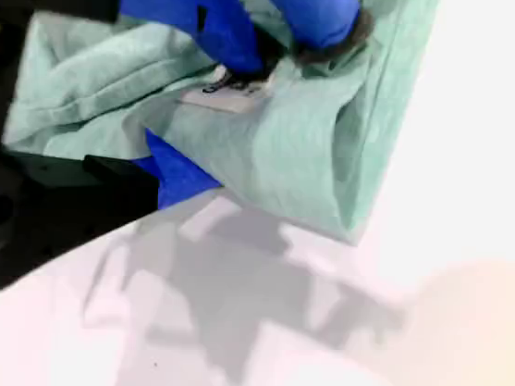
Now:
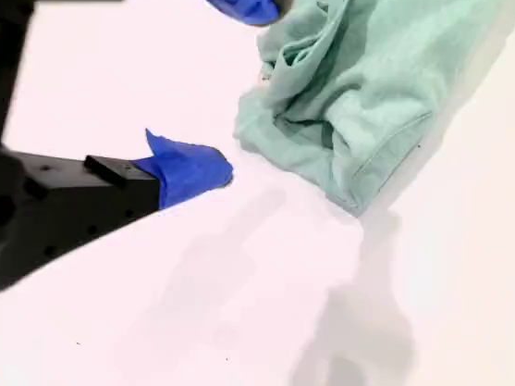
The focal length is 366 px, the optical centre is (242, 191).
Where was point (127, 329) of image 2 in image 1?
out of view
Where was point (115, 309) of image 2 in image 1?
out of view
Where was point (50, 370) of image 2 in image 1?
out of view
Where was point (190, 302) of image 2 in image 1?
out of view
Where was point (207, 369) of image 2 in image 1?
out of view
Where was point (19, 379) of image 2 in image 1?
out of view
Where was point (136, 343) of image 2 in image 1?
out of view
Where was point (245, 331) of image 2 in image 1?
out of view
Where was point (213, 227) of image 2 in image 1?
out of view
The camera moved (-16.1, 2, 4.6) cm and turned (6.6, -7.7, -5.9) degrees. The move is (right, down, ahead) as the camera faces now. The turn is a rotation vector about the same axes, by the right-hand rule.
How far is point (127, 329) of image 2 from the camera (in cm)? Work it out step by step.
Match in image 1: out of view, so can't triangulate
Estimated depth ≈ 24.1 cm
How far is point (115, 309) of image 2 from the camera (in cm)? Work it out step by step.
Match in image 1: out of view, so can't triangulate
Estimated depth ≈ 25.2 cm
